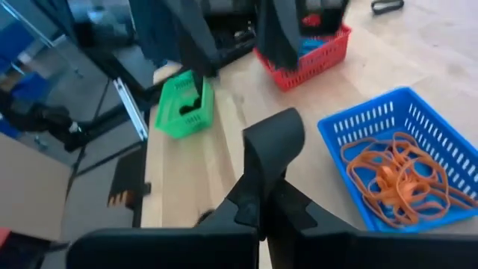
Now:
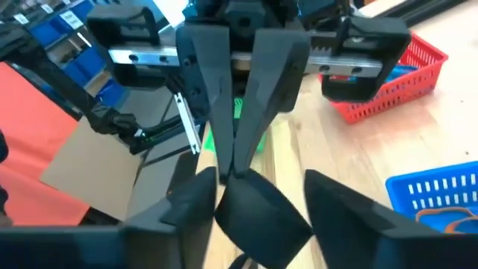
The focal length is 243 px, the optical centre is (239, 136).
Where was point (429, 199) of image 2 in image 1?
[348, 135]
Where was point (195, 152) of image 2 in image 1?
[143, 139]
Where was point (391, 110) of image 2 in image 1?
[315, 77]
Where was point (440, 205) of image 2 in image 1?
[356, 139]
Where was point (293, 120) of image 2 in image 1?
[237, 95]
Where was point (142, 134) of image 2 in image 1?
[78, 128]
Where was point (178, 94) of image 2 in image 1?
[117, 79]
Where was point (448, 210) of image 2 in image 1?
[361, 141]
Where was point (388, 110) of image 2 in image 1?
[313, 77]
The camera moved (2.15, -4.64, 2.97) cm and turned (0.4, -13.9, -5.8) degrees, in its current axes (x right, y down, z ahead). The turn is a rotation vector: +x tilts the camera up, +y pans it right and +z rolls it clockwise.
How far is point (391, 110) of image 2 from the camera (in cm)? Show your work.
In image 1: (315, 77)
Lens distortion: small
Corrected for the turn = (315, 77) rotated by (-0.4, 13.9, 5.8) degrees = (393, 84)
Parallax in y = 84 - 110 = -26 px
Pixels from centre = 84 - 136 = -52 px
Depth = (focal length · move down - pixels from centre · move ahead) / parallax = (243 · (-4.64) - (-52) · 2.97) / (-26) = (-1127.52 - (-154.44)) / (-26) = -973.08 / (-26) = 37.4 cm
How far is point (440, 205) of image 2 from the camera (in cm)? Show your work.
In image 1: (356, 139)
Lens distortion: small
Corrected for the turn = (356, 139) rotated by (-0.4, 13.9, 5.8) degrees = (439, 158)
Parallax in y = 158 - 205 = -47 px
Pixels from centre = 158 - 136 = 22 px
Depth = (focal length · move down - pixels from centre · move ahead) / parallax = (243 · (-4.64) - 22 · 2.97) / (-47) = (-1127.52 - 65.34) / (-47) = -1192.86 / (-47) = 25.4 cm
